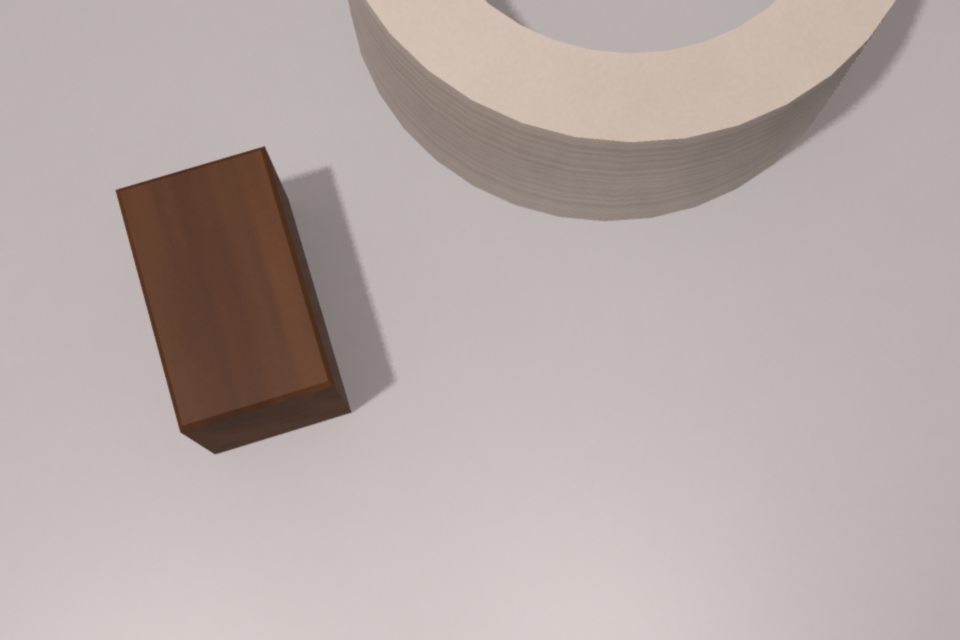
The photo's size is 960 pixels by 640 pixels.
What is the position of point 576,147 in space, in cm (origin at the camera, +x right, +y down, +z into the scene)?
(1.7, -3.0, 24.2)

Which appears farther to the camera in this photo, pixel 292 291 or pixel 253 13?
pixel 253 13

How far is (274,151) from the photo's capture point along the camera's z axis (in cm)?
28.7

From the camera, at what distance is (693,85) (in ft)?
0.79

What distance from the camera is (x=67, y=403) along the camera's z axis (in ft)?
0.91

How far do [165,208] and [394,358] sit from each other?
56 mm

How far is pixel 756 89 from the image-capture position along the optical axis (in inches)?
9.41

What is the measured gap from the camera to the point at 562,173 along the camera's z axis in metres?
0.26

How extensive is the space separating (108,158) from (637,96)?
0.375ft

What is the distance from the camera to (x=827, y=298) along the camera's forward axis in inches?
11.05

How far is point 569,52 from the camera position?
0.24 metres

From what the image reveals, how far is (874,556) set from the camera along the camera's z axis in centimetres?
27.0

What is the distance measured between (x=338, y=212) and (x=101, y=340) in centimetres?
5.4

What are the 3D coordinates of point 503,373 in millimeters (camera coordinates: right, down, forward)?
(5, 11, 277)

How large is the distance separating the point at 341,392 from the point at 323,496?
26 mm

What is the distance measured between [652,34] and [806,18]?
0.181 feet

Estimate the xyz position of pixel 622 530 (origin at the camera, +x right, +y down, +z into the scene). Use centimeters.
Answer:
(2.8, 4.1, 27.1)

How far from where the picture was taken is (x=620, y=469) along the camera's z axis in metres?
0.27

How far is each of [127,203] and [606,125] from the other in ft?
0.28
